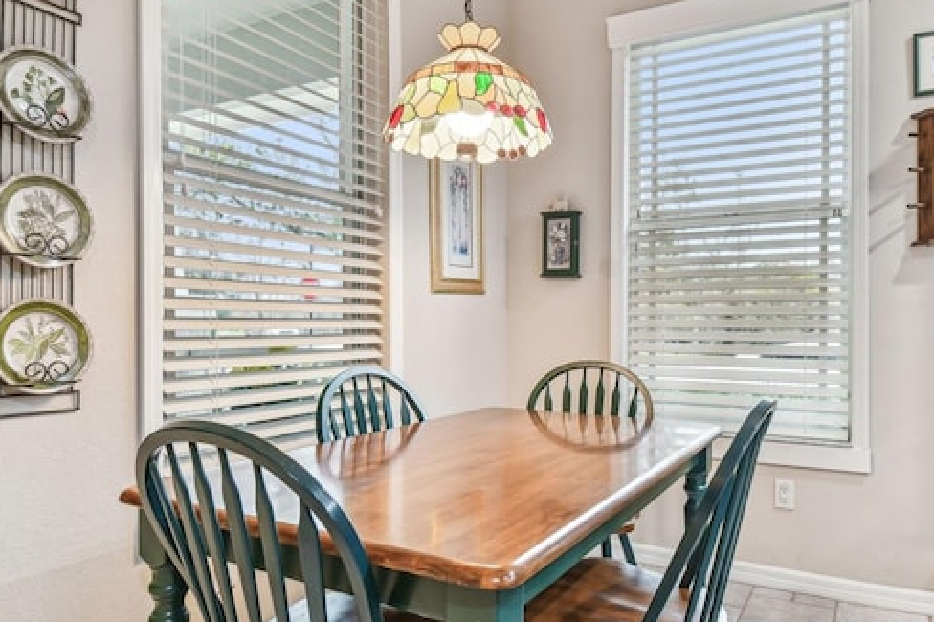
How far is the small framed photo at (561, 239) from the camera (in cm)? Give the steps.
Edges: (561, 209), (560, 277)
Physical size ≈ 32.6 cm
Size in pixels = √((561 − 560)² + (277 − 209)²) = 68 px
Focal length ≈ 680 px
Depth = focal length × physical size ÷ size in pixels = 680 × 32.6 ÷ 68 = 326.0 cm
